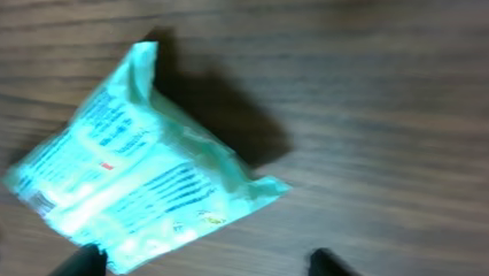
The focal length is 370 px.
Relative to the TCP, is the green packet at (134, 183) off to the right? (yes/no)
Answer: No.
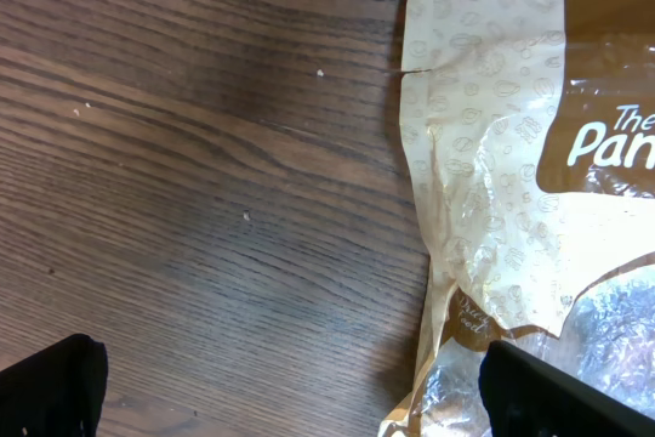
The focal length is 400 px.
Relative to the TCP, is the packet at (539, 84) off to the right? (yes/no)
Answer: Yes.
